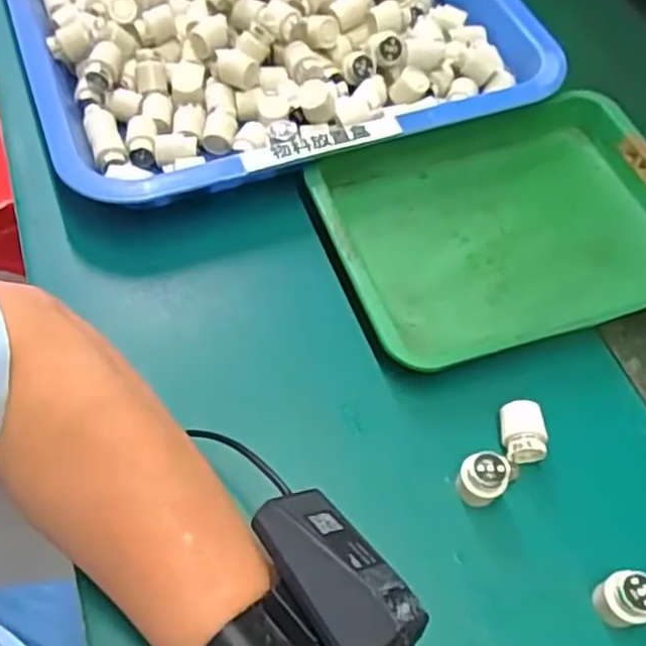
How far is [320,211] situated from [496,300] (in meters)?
0.11

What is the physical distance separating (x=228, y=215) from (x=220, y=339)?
0.308 ft

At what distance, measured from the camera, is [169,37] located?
0.48 meters

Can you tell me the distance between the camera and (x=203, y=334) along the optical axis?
0.39m

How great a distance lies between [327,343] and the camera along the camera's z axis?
38.6cm

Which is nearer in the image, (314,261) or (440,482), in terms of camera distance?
(440,482)

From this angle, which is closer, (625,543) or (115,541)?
(115,541)

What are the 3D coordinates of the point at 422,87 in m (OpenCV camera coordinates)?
(0.065, -0.156, 0.471)

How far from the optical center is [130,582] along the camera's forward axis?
0.26 m

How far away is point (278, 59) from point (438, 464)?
29.5 cm

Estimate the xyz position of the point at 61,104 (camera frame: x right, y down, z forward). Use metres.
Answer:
(-0.174, -0.145, 0.451)

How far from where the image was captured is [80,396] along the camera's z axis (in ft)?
0.91

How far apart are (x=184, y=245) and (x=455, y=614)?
0.26m

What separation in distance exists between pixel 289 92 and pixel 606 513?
315mm

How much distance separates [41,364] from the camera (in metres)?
0.28

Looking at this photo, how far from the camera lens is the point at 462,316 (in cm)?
40.3

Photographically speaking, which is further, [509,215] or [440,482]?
[509,215]

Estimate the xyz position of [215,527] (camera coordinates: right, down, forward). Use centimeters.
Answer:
(-4.4, 8.2, 27.2)

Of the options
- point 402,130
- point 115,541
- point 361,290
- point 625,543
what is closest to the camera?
point 115,541

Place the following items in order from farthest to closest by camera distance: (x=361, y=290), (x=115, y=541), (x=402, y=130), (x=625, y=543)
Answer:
(x=402, y=130)
(x=361, y=290)
(x=625, y=543)
(x=115, y=541)

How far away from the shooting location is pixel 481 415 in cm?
36.4

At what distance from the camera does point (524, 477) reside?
13.85 inches

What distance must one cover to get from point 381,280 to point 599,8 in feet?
1.60
